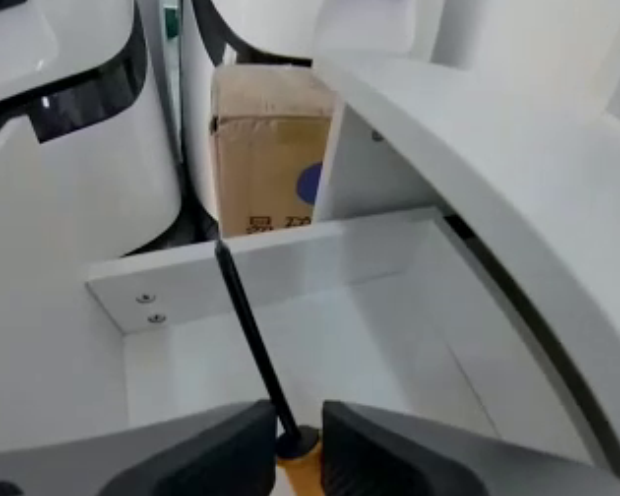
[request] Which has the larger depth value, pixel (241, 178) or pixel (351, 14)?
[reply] pixel (351, 14)
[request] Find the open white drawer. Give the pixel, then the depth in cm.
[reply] (156, 288), 20 cm
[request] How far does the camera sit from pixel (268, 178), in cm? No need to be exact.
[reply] about 34 cm
